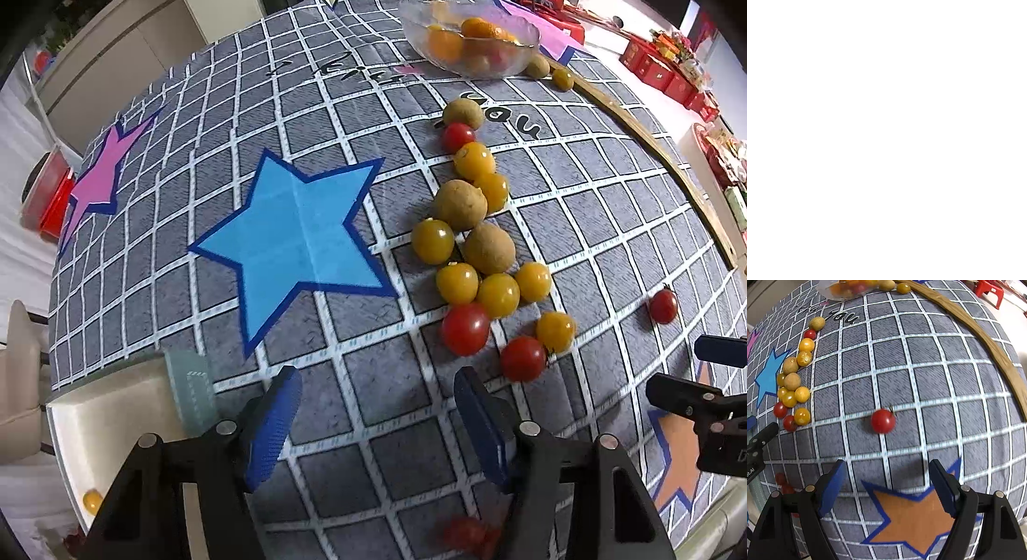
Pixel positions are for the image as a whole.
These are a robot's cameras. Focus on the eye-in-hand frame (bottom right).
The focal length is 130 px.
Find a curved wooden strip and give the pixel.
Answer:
(987, 342)

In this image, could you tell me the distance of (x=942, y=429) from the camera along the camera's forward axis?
0.419ft

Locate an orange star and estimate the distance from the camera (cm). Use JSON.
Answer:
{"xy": [916, 517], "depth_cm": 12.2}

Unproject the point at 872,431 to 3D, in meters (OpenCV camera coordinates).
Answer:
(-0.015, 0.012, 0.138)

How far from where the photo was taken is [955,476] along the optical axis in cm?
12.1

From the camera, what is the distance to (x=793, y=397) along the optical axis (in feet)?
0.49

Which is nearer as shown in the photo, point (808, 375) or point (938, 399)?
point (938, 399)

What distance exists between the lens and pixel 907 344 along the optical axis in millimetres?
140

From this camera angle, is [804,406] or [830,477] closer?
[830,477]

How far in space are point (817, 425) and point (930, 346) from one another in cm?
16.7

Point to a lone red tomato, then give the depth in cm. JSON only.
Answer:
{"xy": [883, 421], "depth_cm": 12.3}

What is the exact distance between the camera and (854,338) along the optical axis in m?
0.15

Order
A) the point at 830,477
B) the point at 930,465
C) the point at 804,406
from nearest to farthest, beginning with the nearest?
the point at 830,477, the point at 930,465, the point at 804,406

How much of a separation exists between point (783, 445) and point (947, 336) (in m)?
0.28

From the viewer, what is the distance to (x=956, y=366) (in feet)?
0.43

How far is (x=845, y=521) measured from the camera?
0.13m

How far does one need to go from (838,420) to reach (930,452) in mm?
106

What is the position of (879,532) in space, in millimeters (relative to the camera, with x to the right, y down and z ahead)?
(-10, 144, 125)

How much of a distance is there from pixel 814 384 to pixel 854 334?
8.7 centimetres

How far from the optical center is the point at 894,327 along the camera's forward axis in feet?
0.47
